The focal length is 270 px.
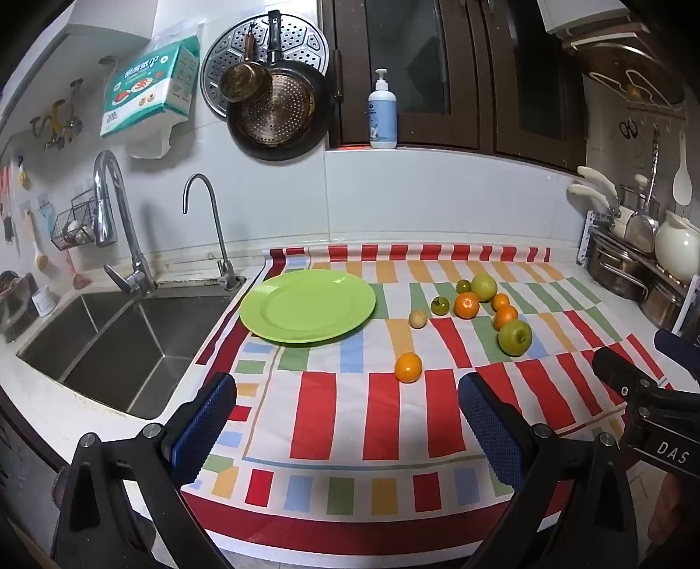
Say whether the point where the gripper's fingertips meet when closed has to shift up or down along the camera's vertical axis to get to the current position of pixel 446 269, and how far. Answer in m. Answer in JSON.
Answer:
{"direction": "up", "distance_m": 0.096}

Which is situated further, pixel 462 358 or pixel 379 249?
pixel 379 249

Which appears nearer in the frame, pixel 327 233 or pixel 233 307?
pixel 233 307

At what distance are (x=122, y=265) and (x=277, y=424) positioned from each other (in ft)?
2.594

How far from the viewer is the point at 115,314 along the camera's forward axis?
1.607ft

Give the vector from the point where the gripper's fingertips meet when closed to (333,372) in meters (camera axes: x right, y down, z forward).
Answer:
(-0.016, 0.056, 0.188)

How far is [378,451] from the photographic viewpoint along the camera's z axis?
0.224 meters

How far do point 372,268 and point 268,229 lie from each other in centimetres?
25.7

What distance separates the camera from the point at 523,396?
0.254m

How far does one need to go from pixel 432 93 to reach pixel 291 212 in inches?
17.71

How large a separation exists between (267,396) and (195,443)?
23.7 centimetres

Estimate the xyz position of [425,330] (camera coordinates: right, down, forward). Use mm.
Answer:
(115, 48, 379)

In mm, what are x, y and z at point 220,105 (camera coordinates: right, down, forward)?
(-278, -422, 429)

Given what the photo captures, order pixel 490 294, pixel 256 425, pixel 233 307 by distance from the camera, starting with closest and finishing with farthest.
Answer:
1. pixel 256 425
2. pixel 490 294
3. pixel 233 307

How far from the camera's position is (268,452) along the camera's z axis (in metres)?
0.223

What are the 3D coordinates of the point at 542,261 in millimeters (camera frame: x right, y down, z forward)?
(519, -97, 573)

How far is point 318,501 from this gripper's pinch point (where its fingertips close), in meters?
0.150

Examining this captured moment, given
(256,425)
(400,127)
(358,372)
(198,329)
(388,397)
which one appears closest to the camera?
(256,425)

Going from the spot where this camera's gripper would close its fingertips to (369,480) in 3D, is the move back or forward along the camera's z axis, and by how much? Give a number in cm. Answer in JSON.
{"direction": "forward", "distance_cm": 6.7}

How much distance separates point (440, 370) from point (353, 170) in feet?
1.399

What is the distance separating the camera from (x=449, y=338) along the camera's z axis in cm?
35.9

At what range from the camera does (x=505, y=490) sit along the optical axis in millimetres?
165

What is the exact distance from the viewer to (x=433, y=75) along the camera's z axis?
451 millimetres

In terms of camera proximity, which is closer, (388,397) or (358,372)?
(388,397)

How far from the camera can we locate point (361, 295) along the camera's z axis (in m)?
0.444

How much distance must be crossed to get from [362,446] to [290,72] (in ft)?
1.983

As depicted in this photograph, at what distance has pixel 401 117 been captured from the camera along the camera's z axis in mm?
510
